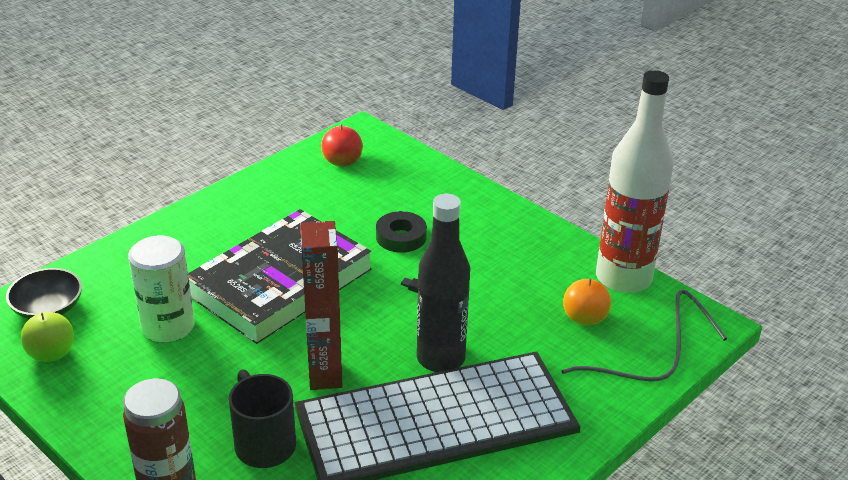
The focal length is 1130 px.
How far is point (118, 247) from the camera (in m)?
1.541
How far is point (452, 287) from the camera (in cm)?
127.9
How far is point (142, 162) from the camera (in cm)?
289.1
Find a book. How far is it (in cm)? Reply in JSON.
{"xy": [267, 278], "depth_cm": 144.4}
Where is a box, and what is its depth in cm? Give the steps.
Location: (322, 303)
Endpoints: (305, 306), (339, 304)
Apparent size = √((339 − 305)² + (306 − 304)²) = 34 px
Real size ≈ 3.8 cm
Distance = focal length × real size / apparent size = 1130 × 3.8 / 34 = 126.3 cm
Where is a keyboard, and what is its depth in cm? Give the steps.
Location: (434, 419)
Endpoints: (307, 446), (561, 393)
Apparent size = √((561 − 307)² + (446 − 393)²) = 259 px
Real size ≈ 30.1 cm
Distance = focal length × real size / apparent size = 1130 × 30.1 / 259 = 131.3 cm
